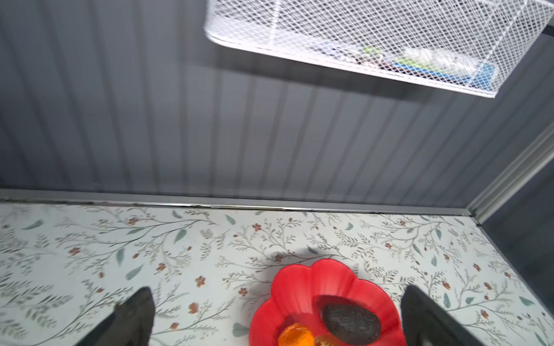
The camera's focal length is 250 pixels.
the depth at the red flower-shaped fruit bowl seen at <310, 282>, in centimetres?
44 cm from the camera.
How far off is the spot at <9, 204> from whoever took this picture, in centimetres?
I'd estimate 45 cm.
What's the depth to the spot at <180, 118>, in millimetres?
Close to 444 mm.
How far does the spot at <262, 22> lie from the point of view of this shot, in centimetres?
I'd estimate 24 cm.
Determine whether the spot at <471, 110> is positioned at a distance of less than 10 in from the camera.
no
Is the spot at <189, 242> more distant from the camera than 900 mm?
no
